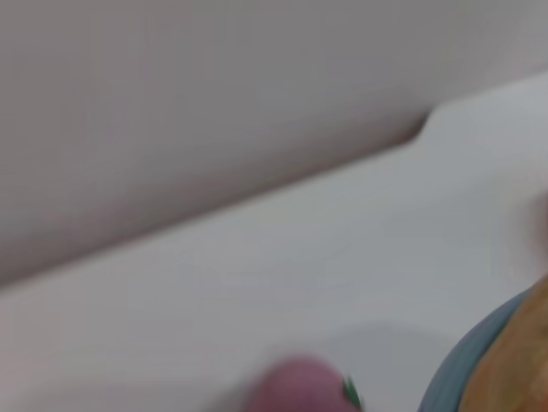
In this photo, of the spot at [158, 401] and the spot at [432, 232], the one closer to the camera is the spot at [158, 401].
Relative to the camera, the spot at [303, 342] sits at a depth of thirty-three centimetres.
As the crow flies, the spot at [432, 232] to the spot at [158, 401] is twenty centimetres.
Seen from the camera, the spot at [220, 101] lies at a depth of thirty-five centimetres.
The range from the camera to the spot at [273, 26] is thirty-three centimetres.
